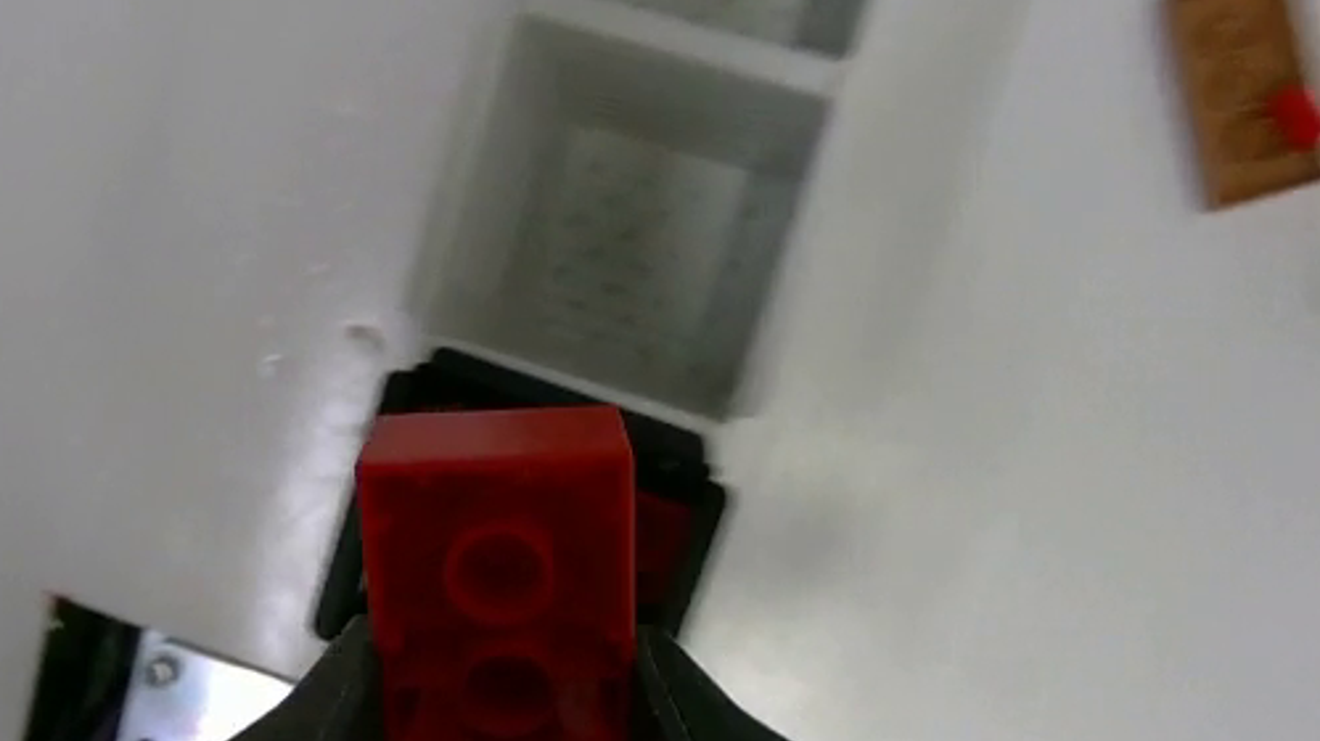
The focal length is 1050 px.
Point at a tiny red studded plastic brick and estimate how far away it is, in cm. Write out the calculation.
Pixel: (495, 512)
Endpoints: (383, 659), (631, 649)
Apparent span = √((631 - 383)² + (659 - 649)²) = 248 px
Real span ≈ 3.1 cm
Depth = focal length × real span / apparent span = 1050 × 3.1 / 248 = 13.1 cm
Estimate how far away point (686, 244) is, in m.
0.330
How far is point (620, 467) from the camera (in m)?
0.121
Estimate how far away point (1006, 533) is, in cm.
32.4
